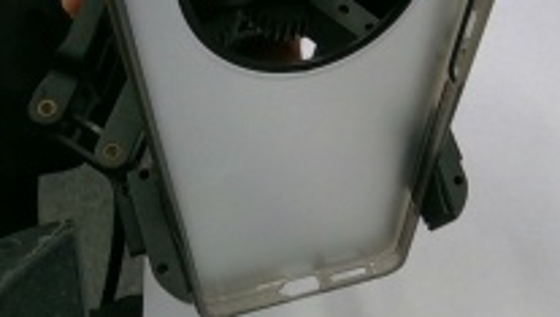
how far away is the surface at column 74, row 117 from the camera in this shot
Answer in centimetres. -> 17.6 centimetres
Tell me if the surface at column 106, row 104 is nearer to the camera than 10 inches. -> yes
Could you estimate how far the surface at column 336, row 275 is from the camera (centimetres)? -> 21.6 centimetres
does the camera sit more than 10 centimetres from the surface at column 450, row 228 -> yes
